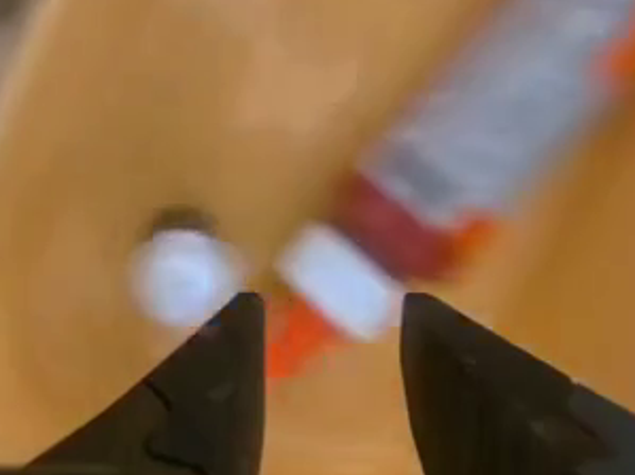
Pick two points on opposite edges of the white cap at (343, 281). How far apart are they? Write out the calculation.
True size ≈ 1.6 cm
Endpoints: (319, 311), (366, 256)
Size in pixels = √((366 − 319)² + (311 − 256)²) = 72 px
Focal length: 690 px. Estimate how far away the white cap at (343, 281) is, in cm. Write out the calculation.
Depth = focal length × true size ÷ size in pixels = 690 × 1.6 ÷ 72 = 15.3 cm
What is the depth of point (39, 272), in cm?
16.1
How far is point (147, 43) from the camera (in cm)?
15.4
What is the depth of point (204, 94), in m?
0.16
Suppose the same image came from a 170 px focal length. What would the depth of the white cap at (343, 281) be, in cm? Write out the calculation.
Depth = focal length × true size ÷ size in pixels = 170 × 1.6 ÷ 72 = 3.8 cm
